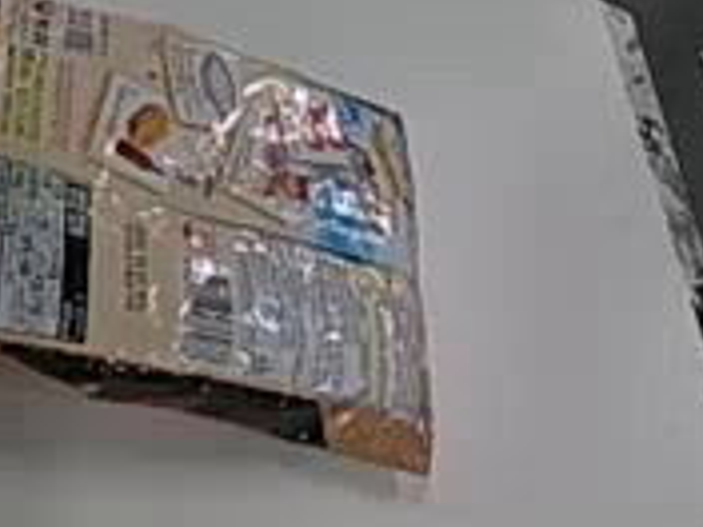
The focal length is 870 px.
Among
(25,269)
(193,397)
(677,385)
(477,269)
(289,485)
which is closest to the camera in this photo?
(25,269)

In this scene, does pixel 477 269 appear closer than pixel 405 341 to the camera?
No

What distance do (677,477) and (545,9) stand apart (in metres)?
0.329

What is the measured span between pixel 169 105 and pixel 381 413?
5.47 inches

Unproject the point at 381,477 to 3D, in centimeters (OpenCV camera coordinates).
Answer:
(1.2, 8.8, 35.0)

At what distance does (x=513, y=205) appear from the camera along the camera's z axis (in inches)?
19.36

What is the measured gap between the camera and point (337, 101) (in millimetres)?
387

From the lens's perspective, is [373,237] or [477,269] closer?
[373,237]

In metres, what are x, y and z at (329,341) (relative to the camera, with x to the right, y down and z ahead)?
(-0.009, 0.029, 0.317)

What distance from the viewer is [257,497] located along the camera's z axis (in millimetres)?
313

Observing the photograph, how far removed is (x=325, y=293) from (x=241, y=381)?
0.054m

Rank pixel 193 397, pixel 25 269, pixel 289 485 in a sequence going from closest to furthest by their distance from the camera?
pixel 25 269 < pixel 193 397 < pixel 289 485

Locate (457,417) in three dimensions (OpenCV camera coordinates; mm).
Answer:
(47, 70, 389)

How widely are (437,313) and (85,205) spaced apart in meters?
0.190

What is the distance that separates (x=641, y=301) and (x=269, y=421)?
290 mm

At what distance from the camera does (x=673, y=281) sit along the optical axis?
550mm

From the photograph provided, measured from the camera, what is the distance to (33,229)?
0.265 metres

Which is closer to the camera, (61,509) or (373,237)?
(61,509)

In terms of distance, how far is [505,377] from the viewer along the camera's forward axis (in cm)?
42.1

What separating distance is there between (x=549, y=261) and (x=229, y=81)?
220 millimetres

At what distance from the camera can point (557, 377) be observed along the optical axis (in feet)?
1.452

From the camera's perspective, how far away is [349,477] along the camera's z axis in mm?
341

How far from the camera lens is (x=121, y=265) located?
0.279 metres
